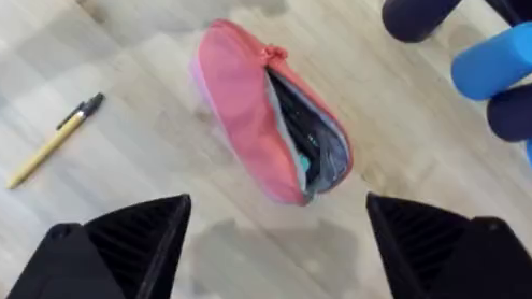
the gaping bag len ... 22.8 centimetres
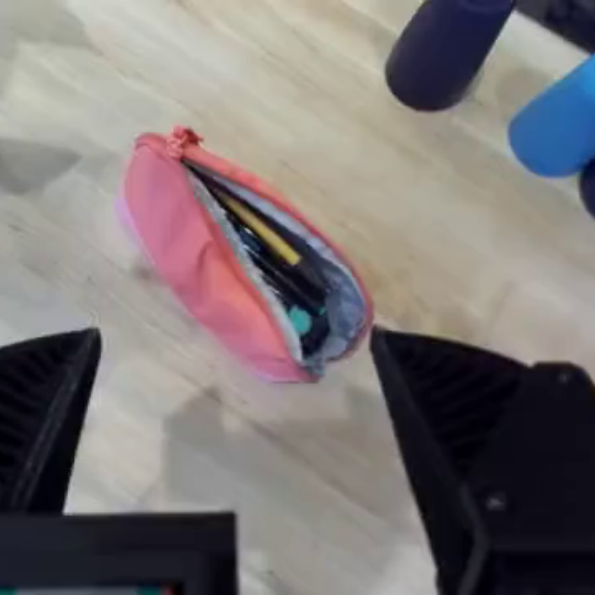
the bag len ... 22.3 centimetres
